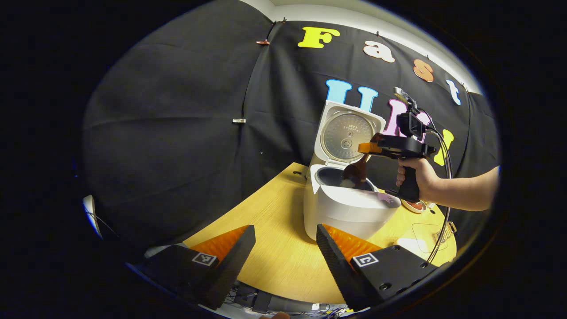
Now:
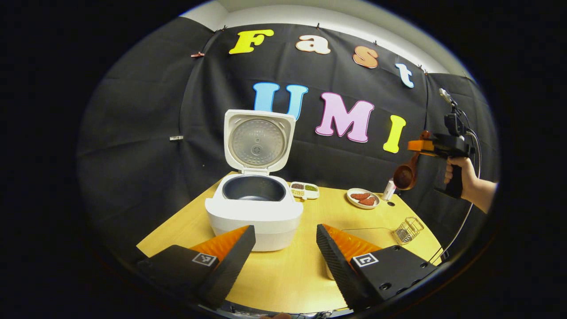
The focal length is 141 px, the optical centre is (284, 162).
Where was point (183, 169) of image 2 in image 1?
[239, 155]
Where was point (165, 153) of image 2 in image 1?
[225, 135]
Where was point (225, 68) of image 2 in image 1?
[295, 59]
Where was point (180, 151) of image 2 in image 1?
[240, 134]
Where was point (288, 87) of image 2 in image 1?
[359, 89]
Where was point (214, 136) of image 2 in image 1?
[278, 125]
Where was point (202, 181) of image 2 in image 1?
[258, 169]
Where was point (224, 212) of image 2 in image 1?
[344, 200]
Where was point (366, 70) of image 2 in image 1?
[424, 83]
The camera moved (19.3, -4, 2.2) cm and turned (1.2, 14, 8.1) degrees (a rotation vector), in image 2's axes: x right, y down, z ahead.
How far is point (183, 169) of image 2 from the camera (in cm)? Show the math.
Same point in image 1: (239, 155)
Lens distortion: too large to triangulate
Depth ≈ 84.3 cm
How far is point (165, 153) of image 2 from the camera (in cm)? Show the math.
Same point in image 1: (225, 135)
Lens distortion: too large to triangulate
Depth ≈ 67.1 cm
